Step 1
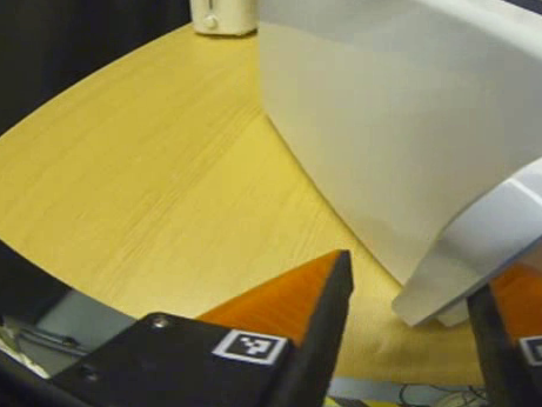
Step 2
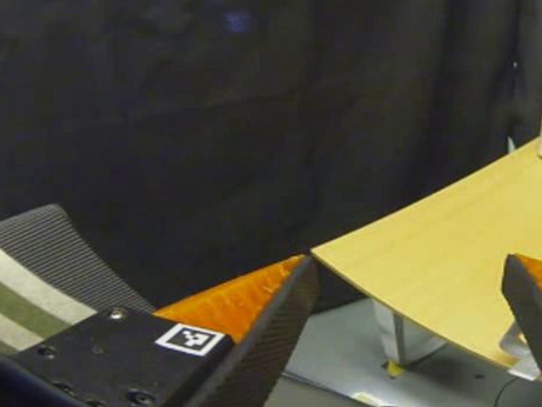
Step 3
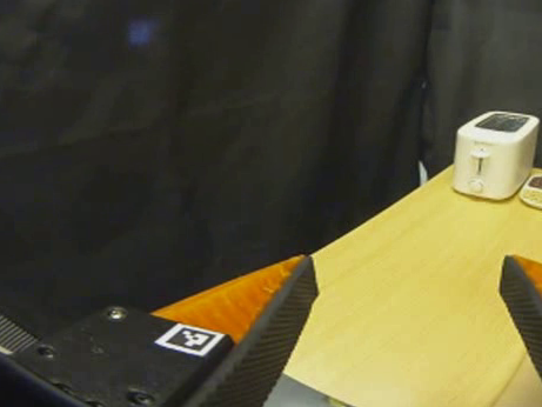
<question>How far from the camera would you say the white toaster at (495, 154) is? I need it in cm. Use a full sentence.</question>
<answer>The distance from the camera to the white toaster at (495, 154) is 56.5 cm.</answer>
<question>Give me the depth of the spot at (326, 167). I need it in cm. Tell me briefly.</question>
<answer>The depth at the spot at (326, 167) is 80.1 cm.</answer>
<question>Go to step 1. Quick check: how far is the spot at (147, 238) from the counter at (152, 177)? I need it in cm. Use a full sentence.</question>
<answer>The distance of the spot at (147, 238) from the counter at (152, 177) is about 8.1 cm.</answer>
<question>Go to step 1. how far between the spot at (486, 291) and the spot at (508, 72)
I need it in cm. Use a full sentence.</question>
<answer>The Euclidean distance from the spot at (486, 291) to the spot at (508, 72) measures 8.2 cm.</answer>
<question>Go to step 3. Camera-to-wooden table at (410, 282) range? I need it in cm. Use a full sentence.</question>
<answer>Seen from the camera, the wooden table at (410, 282) lies at a depth of 45.8 cm.</answer>
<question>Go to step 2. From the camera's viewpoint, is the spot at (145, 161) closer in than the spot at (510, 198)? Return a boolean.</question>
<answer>False</answer>
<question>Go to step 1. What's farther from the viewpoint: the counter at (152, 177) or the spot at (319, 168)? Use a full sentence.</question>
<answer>For the counter at (152, 177) versus the spot at (319, 168), the deeper object is the counter at (152, 177).</answer>
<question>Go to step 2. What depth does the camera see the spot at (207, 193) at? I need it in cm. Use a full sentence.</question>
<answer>The range from the camera to the spot at (207, 193) is 73.4 cm.</answer>
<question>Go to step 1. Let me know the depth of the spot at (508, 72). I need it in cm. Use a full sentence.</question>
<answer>The spot at (508, 72) has a depth from the camera of 8.9 cm.</answer>
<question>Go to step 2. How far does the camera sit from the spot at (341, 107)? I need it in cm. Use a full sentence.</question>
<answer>The camera sees the spot at (341, 107) at a depth of 71.8 cm.</answer>
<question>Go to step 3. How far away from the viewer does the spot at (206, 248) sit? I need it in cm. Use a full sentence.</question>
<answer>Looking through the camera, the spot at (206, 248) is about 73.5 cm away.</answer>
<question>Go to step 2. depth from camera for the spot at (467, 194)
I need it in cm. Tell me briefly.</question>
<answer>The spot at (467, 194) is at a depth of 57.8 cm.</answer>
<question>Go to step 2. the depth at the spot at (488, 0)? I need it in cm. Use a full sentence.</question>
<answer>The spot at (488, 0) lies at roughly 66.4 cm from the camera.</answer>
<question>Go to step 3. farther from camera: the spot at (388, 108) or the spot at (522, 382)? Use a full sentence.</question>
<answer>Comparing the spot at (522, 382) and the spot at (388, 108), the more distant object is the spot at (388, 108).</answer>
